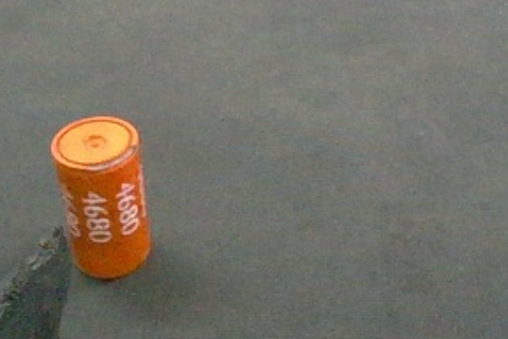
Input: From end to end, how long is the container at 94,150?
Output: 9 centimeters
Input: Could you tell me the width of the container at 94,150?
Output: 4 centimeters
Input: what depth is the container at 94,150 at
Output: 37 centimeters
